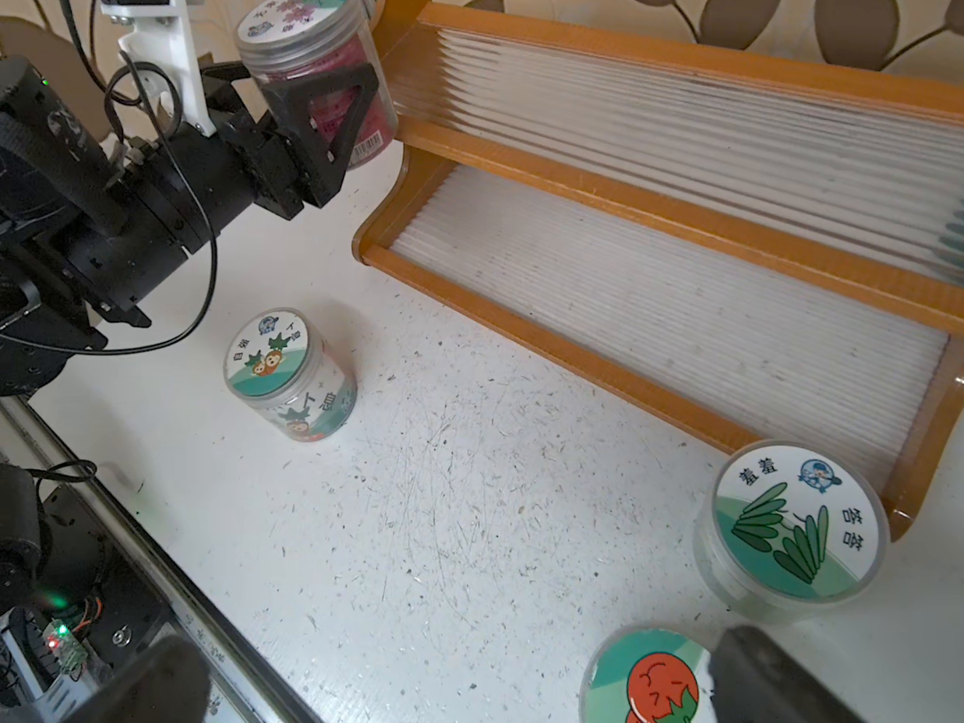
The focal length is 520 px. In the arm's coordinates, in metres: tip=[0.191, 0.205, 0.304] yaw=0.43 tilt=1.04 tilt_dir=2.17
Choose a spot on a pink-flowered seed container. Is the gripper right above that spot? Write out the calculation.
Pink-flowered seed container: at (295, 12)
Going straight down, the gripper lands at: (572, 704)
Gap right in the picture ≈ -0.118 m
Gap up in the picture ≈ 0.352 m
Picture right, in the arm's axes = (cos(yaw), sin(yaw)) = (cos(0.43), sin(0.43)) = (0.909, 0.417)
Picture up, in the arm's axes = (-sin(yaw), cos(yaw)) = (-0.417, 0.909)
Move = gap right · picture right + gap up · picture up = -0.118 · (0.909, 0.417) + 0.352 · (-0.417, 0.909) = (-0.254, 0.271) m
New position = tip + move = (0.191, 0.205) + (-0.254, 0.271) = (-0.063, 0.476) m
Distance to move = √((-0.254)² + 0.271²) = 0.371 m
Lined up (within 0.02 m)? 0.371 ≥ 0.02, so no
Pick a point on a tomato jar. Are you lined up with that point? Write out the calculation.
Tomato jar: at (652, 713)
Going straight down, the gripper lands at: (572, 704)
Gap right in the picture ≈ 0.044 m
Gap up in the picture ≈ -0.004 m
Picture right, in the arm's axes = (cos(yaw), sin(yaw)) = (cos(0.43), sin(0.43)) = (0.909, 0.417)
Picture up, in the arm's axes = (-sin(yaw), cos(yaw)) = (-0.417, 0.909)
Move = gap right · picture right + gap up · picture up = 0.044 · (0.909, 0.417) + (-0.004) · (-0.417, 0.909) = (0.042, 0.015) m
New position = tip + move = (0.191, 0.205) + (0.042, 0.015) = (0.233, 0.220) m
Distance to move = √(0.042² + 0.015²) = 0.045 m
Lined up (within 0.02 m)? 0.045 ≥ 0.02, so no
